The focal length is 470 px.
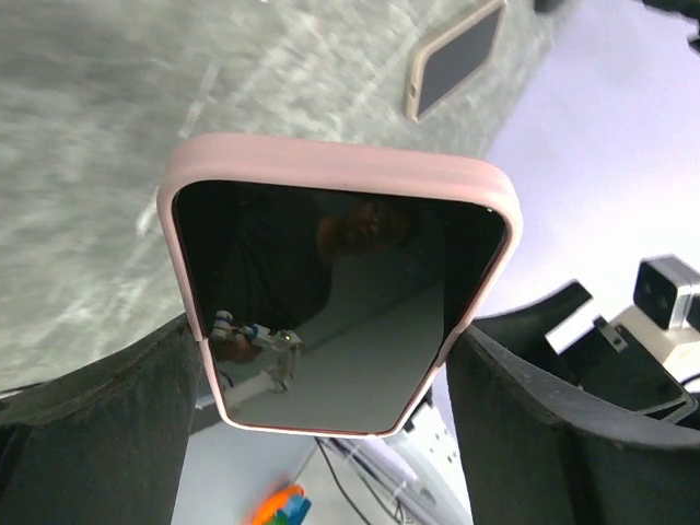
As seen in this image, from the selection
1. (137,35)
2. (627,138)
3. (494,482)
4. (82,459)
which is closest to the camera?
(82,459)

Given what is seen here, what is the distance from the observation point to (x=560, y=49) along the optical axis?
2.491 feet

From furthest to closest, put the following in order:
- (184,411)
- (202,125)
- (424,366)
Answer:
(202,125)
(424,366)
(184,411)

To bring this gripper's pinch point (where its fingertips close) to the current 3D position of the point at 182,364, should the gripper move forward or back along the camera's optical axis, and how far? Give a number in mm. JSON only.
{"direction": "back", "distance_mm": 29}

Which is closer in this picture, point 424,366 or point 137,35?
point 424,366

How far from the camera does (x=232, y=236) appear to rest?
0.337 ft

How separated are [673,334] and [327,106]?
295 mm

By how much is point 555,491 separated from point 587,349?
12.67 inches

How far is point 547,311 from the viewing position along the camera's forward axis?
373mm

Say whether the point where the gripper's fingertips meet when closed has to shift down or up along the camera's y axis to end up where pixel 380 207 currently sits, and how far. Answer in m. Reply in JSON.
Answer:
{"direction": "up", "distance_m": 0.030}

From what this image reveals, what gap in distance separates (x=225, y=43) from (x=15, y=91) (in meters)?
0.106

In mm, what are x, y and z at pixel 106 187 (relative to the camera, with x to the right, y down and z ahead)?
(-126, -39, 242)

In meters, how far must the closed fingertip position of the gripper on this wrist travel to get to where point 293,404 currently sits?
0.043

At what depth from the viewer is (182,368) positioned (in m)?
0.120

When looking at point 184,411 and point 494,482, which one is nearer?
point 494,482

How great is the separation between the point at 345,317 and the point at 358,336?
0.033 feet

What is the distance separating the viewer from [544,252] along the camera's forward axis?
0.773m

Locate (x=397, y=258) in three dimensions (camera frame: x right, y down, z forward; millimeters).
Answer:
(11, -1, 108)

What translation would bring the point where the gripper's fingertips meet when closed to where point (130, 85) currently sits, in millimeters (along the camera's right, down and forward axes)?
(-97, -102, 72)

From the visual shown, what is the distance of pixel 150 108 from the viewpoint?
237 mm

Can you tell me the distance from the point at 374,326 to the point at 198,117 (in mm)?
189

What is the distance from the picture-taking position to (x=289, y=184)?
91mm

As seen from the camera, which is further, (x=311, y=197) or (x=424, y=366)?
(x=424, y=366)

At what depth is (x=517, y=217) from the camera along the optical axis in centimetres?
9.6

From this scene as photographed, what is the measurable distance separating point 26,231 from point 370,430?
0.183 metres

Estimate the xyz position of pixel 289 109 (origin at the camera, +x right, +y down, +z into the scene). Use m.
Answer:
(-0.042, -0.104, 0.323)

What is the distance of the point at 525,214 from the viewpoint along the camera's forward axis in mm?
785
